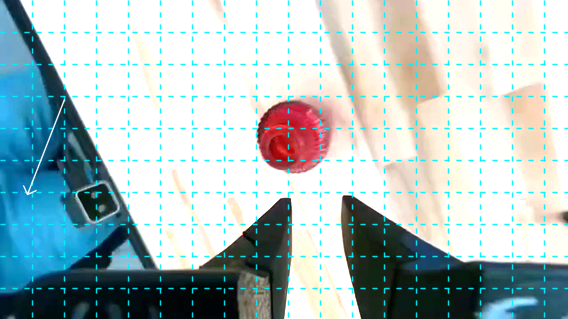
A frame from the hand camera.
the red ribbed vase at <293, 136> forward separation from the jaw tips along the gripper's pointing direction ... 0.10 m
